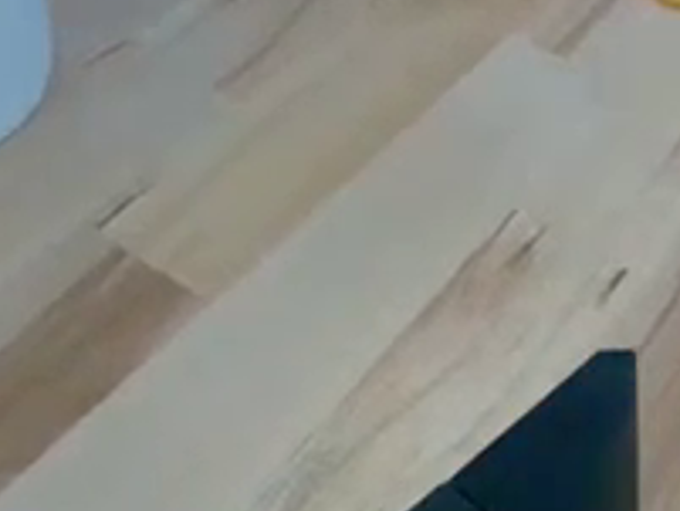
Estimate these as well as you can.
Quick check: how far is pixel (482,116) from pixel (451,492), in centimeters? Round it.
~28 centimeters

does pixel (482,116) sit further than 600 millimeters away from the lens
no

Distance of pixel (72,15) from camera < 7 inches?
no

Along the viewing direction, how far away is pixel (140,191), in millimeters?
About 326 millimeters from the camera.

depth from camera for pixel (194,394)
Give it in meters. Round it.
Somewhere near 0.28 meters.

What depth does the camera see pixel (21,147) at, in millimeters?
Roughly 335 millimeters.

